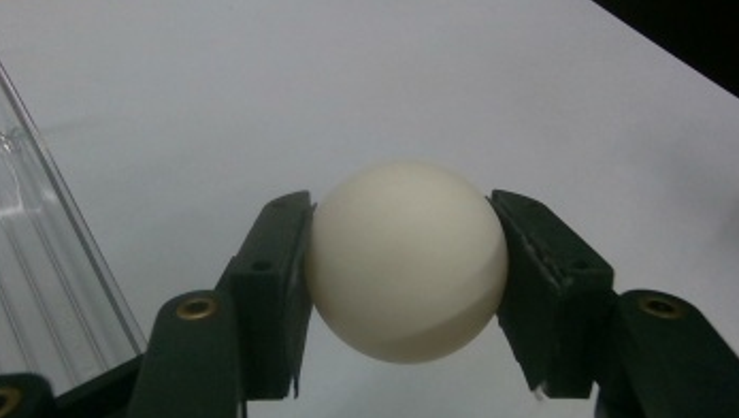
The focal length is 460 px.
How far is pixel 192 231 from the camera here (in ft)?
0.71

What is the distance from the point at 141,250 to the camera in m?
0.20

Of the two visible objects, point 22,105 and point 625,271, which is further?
point 625,271

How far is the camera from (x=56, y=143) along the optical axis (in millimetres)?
224

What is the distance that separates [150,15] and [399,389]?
278mm

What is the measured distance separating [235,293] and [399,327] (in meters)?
0.03

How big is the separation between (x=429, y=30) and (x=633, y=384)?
0.37m

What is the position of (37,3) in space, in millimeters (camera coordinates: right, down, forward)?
(-207, -128, 278)

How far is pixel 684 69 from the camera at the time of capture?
0.49 m

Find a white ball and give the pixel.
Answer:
[405, 259]

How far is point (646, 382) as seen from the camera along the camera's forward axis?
0.06 m

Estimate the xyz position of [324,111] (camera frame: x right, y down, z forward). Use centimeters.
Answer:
(-2.9, -6.2, 29.3)

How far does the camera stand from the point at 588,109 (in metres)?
0.39

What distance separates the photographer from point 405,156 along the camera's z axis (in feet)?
0.95

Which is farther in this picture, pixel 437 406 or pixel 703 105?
pixel 703 105

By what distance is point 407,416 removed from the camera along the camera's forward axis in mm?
196

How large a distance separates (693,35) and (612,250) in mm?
683

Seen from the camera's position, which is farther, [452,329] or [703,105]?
[703,105]
